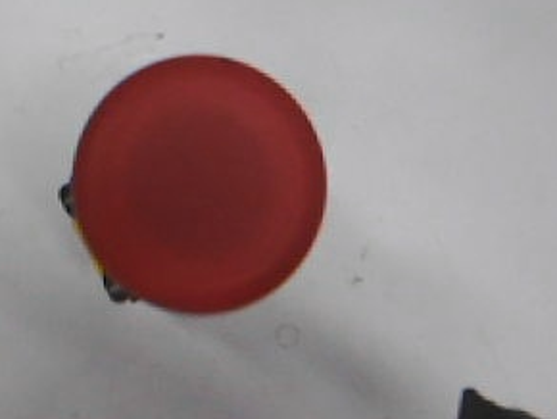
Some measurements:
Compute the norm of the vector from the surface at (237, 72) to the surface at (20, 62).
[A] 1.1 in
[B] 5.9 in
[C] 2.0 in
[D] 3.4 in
D
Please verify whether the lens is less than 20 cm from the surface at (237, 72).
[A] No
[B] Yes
B
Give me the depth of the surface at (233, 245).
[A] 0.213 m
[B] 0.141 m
B
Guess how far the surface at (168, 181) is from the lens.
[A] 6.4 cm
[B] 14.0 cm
B
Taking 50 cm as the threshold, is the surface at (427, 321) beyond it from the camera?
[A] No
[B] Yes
A
